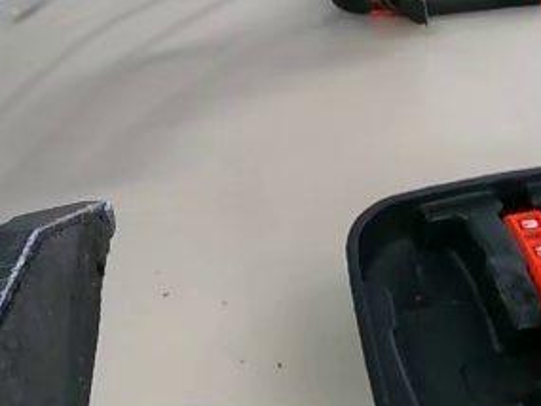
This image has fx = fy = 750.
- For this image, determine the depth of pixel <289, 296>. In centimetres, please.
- Around 29.3 centimeters.
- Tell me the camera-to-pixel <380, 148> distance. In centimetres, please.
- It's about 35.6 centimeters away.
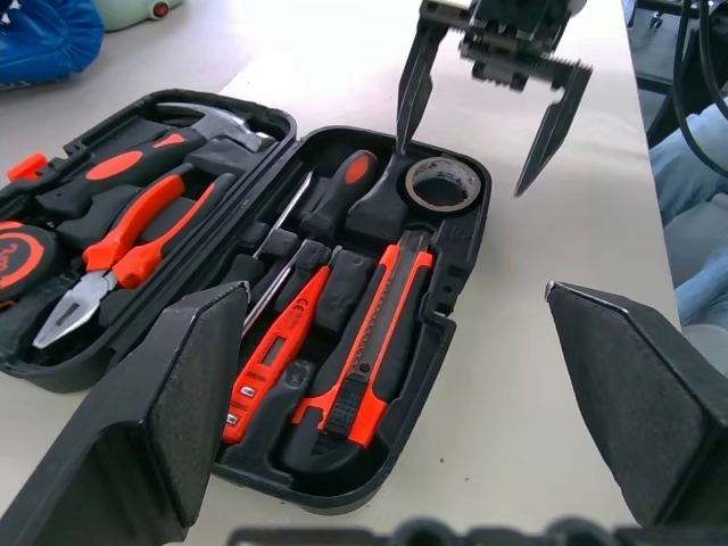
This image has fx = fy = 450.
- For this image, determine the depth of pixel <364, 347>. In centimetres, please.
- Around 22.3 centimeters.
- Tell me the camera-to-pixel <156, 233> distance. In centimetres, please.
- It's about 27.0 centimeters away.
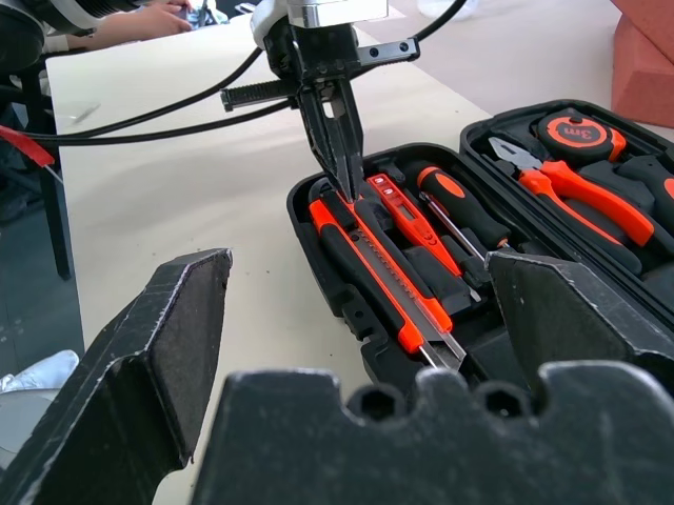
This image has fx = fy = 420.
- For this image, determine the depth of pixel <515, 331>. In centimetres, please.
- Around 9.0 centimeters.
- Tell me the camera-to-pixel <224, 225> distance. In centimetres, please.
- It's about 31.6 centimeters away.
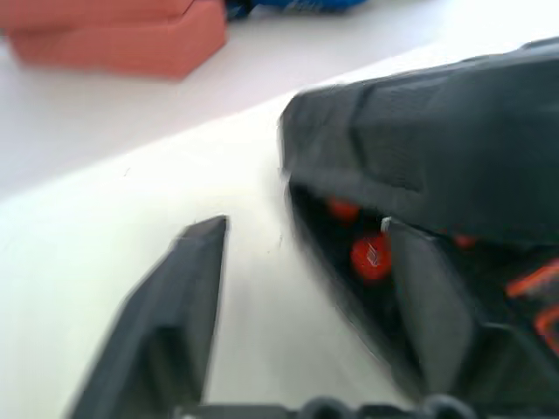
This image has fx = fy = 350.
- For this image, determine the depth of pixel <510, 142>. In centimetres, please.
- Around 6.9 centimeters.
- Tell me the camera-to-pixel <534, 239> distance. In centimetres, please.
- It's about 6.9 centimeters away.
